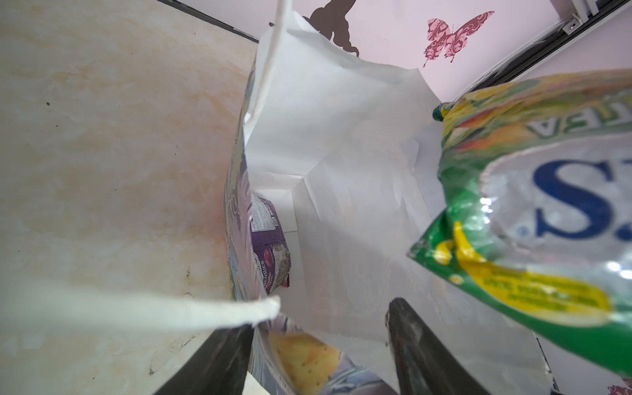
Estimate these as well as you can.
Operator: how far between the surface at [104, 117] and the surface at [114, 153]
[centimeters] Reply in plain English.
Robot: The estimated distance from the surface at [114, 153] to the surface at [104, 117] is 5.1 centimetres.
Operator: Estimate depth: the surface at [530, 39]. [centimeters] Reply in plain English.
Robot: Along the camera's viewing axis, the surface at [530, 39] is 66.6 centimetres out.
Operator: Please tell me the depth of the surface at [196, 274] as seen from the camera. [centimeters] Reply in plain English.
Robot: The distance from the camera to the surface at [196, 274] is 27.9 centimetres.
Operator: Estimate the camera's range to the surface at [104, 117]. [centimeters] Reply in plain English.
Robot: From the lens, the surface at [104, 117] is about 29.0 centimetres away.
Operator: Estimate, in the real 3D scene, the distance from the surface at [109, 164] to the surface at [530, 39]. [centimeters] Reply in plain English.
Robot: The actual distance between the surface at [109, 164] and the surface at [530, 39] is close to 105.7 centimetres.
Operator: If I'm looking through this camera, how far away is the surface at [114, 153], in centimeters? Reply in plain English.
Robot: The camera's distance to the surface at [114, 153] comes out to 28.1 centimetres.
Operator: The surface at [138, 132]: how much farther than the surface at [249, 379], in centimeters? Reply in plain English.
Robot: In this image, the surface at [138, 132] is behind the surface at [249, 379] by roughly 4.6 centimetres.
